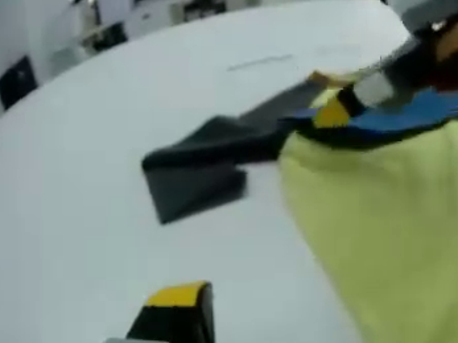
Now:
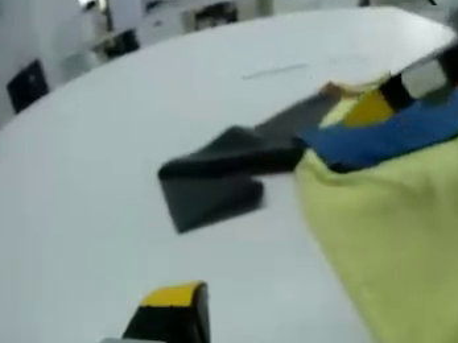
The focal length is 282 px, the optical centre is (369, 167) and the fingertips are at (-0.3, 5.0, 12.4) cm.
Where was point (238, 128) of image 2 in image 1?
[222, 118]
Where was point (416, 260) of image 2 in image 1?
[401, 250]
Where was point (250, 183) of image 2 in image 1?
[233, 172]
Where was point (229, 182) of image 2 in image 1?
[211, 172]
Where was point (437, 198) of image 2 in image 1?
[422, 187]
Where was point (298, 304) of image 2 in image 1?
[283, 295]
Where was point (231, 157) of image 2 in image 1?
[214, 147]
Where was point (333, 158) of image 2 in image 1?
[316, 146]
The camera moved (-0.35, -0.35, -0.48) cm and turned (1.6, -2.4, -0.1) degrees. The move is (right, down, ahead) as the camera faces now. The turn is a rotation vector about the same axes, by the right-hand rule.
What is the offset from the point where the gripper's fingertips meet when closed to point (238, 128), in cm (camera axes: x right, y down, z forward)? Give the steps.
Match in image 1: (222, 118)
Lens distortion: too large to triangulate
Depth: about 31.2 cm
Right of the camera: about -15.9 cm
Down from the camera: about -4.8 cm
Offset = (right, down, depth) - fingertips = (-15.9, -4.8, 31.2) - (-0.3, 5.0, 12.4) = (-15.6, -9.8, 18.8) cm
Between the fingers? no
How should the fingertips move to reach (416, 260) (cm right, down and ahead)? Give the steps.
Match in image 1: (401, 250)
Lens distortion: small
Corrected for the turn = (401, 250) rotated by (-1.6, 2.4, 0.1) degrees = (413, 259)
Parallax in x = 413 - 416 = -3 px, too small to triangulate
Depth: about 21.8 cm
Right of the camera: about 3.8 cm
Down from the camera: about 7.5 cm
Offset = (right, down, depth) - fingertips = (3.8, 7.5, 21.8) - (-0.3, 5.0, 12.4) = (4.1, 2.5, 9.4) cm
Between the fingers? no
